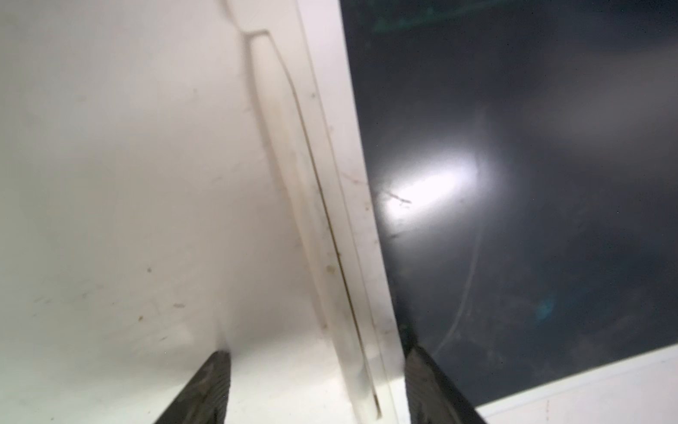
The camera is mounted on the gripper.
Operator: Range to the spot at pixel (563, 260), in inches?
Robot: 3.6
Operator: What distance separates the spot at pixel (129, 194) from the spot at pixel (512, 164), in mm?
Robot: 93
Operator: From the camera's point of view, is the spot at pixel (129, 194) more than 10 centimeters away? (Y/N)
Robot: N
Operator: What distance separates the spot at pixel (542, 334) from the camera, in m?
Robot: 0.102
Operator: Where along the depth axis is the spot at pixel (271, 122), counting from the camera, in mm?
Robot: 61
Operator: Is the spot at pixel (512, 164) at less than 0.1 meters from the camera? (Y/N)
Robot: Y
